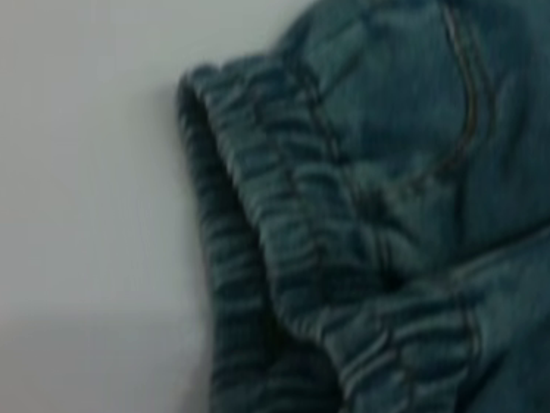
Given pixel (436,12) and pixel (308,296), the farther one from the lens is pixel (436,12).
The image puts pixel (456,36) at a depth of 359 mm.
The direct distance between pixel (456,36) and pixel (168,374) works out to 179 mm.
From the camera's viewpoint, the closer of pixel (288,81) and pixel (168,374) is pixel (168,374).
Pixel (288,81) lies at a distance from pixel (308,296) of about 84 mm.
Pixel (90,334) appears at a camera distance of 280 mm.
